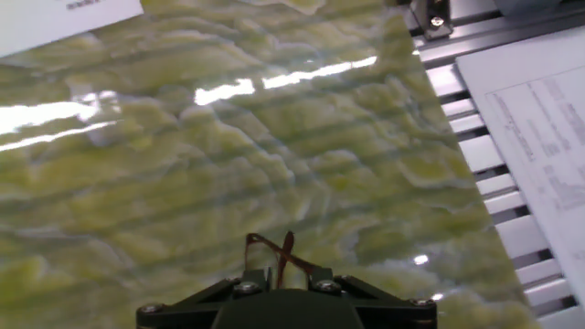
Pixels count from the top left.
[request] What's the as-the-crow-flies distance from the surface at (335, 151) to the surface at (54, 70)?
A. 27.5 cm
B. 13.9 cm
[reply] A
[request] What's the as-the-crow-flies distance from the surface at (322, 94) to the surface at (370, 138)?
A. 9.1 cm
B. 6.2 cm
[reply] B
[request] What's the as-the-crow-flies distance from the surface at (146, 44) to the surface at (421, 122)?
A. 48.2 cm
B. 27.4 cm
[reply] B
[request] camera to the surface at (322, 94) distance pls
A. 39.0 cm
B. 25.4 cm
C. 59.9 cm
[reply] A
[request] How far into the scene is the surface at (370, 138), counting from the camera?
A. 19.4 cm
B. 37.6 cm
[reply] B
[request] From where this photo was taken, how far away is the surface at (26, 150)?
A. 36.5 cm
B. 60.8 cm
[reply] A
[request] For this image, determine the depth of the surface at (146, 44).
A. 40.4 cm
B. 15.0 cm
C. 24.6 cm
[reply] A
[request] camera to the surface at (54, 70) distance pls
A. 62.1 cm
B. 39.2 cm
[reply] B
